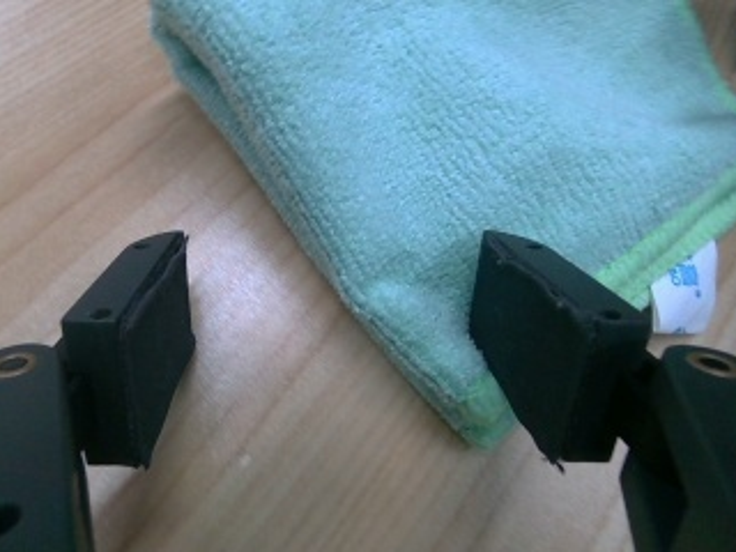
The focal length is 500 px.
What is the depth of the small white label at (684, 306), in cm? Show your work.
True size: about 1.5 cm
Edge pixels: (684, 261), (684, 332)
Size in the image = 332 - 261 = 71 px
Distance = focal length * true size / size in the image = 500 * 1.5 / 71 = 10.6 cm
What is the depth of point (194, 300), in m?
0.11
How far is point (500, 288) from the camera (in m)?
0.09
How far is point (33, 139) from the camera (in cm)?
12.1
